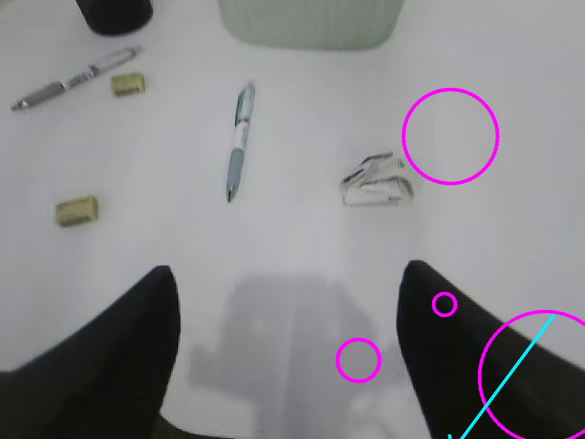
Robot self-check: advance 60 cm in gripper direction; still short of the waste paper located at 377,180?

No

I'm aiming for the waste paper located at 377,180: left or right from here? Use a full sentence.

In this image, the waste paper located at 377,180 sits on the gripper's right.

